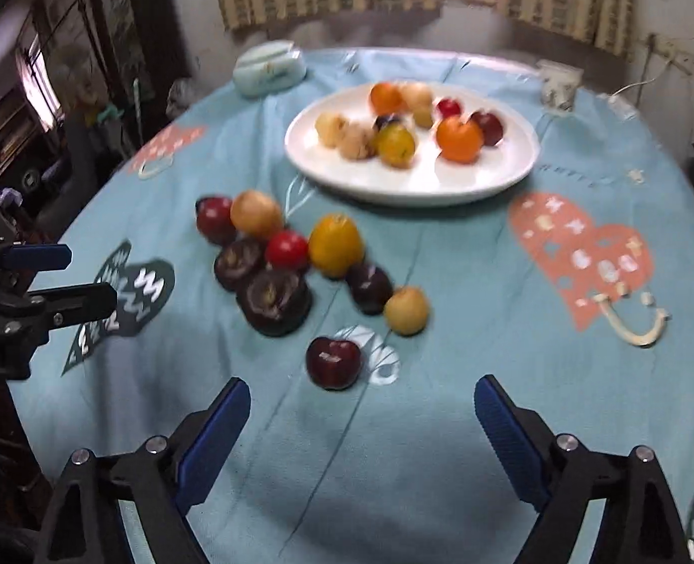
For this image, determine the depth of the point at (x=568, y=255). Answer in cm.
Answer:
That's 19.5 cm.
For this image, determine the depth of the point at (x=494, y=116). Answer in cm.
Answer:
That's 25.9 cm.
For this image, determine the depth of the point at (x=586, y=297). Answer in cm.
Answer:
That's 17.4 cm.
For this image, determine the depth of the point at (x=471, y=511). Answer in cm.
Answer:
That's 11.6 cm.
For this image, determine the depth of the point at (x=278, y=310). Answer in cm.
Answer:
That's 18.3 cm.
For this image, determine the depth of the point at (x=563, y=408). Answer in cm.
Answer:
That's 13.7 cm.
